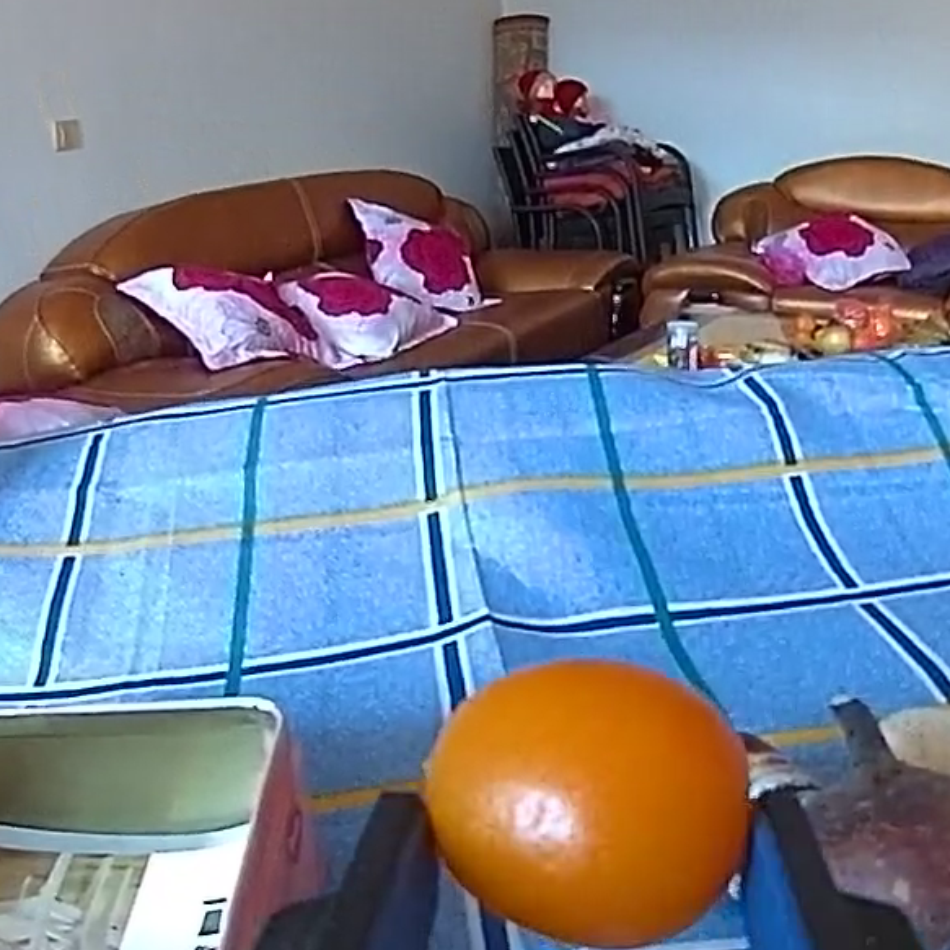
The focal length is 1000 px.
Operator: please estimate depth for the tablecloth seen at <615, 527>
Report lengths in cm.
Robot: about 39.1 centimetres
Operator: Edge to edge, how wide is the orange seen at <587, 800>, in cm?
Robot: about 3.8 centimetres
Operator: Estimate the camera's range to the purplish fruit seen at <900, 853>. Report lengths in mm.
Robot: about 188 millimetres
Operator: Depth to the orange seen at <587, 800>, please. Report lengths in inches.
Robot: about 4.2 inches
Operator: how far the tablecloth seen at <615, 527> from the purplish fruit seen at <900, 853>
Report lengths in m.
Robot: about 0.223 metres
